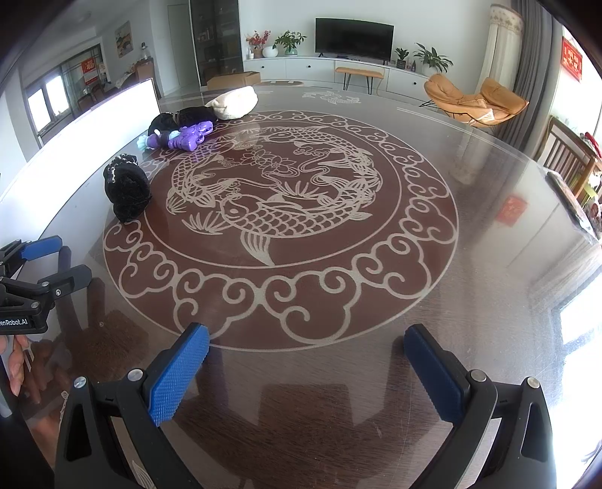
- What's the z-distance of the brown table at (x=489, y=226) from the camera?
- 16.2 centimetres.
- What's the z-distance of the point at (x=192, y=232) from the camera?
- 15.5 centimetres.
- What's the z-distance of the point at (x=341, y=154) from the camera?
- 21.7 centimetres.
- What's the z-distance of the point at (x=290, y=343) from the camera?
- 11.1 centimetres.
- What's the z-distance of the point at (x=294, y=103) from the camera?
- 32.9 centimetres.
